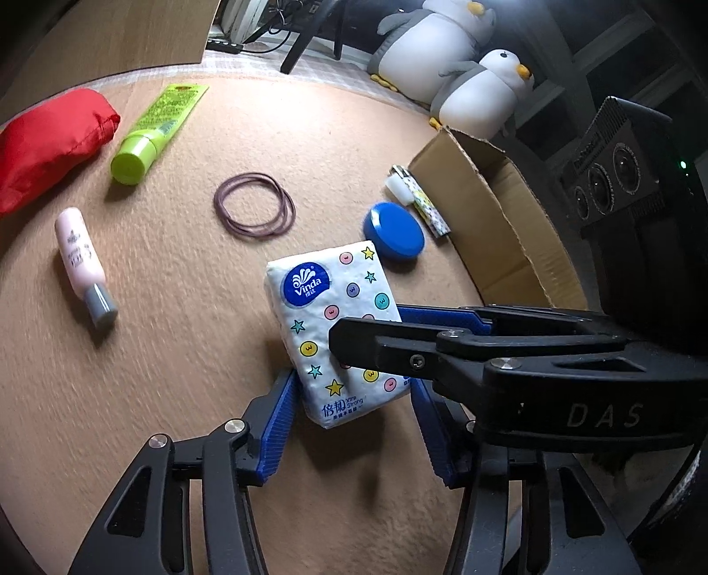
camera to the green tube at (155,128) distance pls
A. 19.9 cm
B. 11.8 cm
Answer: B
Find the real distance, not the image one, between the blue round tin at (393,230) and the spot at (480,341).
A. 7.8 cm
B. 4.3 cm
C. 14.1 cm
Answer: C
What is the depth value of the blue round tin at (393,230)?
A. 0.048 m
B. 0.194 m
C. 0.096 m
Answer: B
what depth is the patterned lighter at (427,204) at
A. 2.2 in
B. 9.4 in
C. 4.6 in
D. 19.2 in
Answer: B
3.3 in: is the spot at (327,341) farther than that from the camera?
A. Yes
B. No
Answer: A
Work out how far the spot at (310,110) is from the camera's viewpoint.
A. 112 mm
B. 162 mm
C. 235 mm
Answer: C
